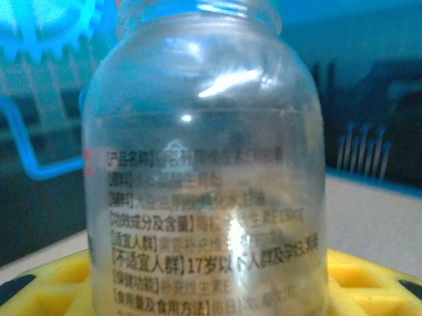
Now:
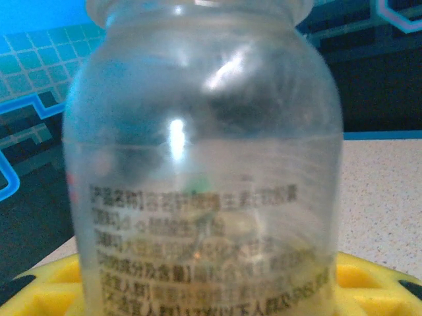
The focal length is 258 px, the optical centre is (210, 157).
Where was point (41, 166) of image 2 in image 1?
hidden
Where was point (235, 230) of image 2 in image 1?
moved
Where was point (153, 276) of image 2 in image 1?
moved
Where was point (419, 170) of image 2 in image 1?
out of view
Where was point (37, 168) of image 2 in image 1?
hidden
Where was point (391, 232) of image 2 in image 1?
out of view
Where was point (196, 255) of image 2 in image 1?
moved
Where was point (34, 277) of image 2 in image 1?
on the gripper
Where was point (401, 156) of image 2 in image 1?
out of view
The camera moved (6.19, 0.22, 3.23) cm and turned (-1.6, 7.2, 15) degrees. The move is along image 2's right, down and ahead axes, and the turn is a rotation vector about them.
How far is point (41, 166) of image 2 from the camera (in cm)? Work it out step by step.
Same point in image 1: hidden, so can't triangulate
Depth ~ 50.3 cm
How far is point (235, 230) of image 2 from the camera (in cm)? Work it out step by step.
Same point in image 1: it moved, so can't triangulate
Depth ~ 4.8 cm
